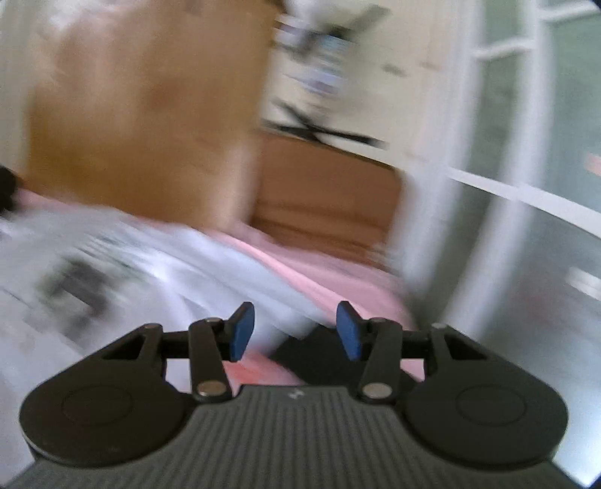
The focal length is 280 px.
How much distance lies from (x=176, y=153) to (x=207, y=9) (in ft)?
1.008

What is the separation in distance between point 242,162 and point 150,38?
34.5 cm

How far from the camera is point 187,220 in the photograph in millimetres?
536

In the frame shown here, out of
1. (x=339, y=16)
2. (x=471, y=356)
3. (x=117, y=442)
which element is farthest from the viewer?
(x=339, y=16)

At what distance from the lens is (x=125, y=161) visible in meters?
0.480

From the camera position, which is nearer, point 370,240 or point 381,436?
point 381,436

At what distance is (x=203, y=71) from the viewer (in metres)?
0.441

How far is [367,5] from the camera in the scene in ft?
1.227

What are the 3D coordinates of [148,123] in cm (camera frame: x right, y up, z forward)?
(-28.5, 22.5, 46.1)

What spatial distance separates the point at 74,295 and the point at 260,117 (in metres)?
0.425

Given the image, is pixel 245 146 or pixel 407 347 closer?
pixel 407 347

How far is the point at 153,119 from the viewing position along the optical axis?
45.9cm

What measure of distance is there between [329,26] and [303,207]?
0.340 metres

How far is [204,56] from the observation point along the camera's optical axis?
429 millimetres

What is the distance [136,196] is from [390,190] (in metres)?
0.499

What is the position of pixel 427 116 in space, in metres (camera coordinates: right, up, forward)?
(0.245, 0.222, 0.432)

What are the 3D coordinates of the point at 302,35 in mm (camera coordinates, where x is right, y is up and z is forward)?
(16, 352, 390)

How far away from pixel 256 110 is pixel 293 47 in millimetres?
138

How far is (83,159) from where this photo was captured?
1.541 feet

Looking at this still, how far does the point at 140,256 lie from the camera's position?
0.369 metres

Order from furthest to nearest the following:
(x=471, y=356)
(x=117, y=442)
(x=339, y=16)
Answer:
(x=339, y=16), (x=471, y=356), (x=117, y=442)

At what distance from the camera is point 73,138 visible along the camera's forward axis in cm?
45.4
